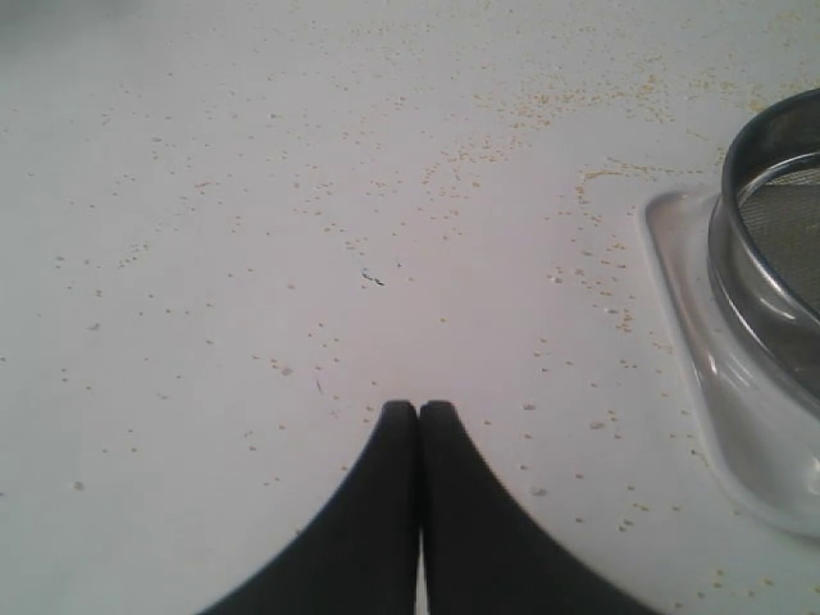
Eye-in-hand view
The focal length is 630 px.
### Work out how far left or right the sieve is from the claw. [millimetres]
right 182 mm

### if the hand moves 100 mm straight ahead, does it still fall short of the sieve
yes

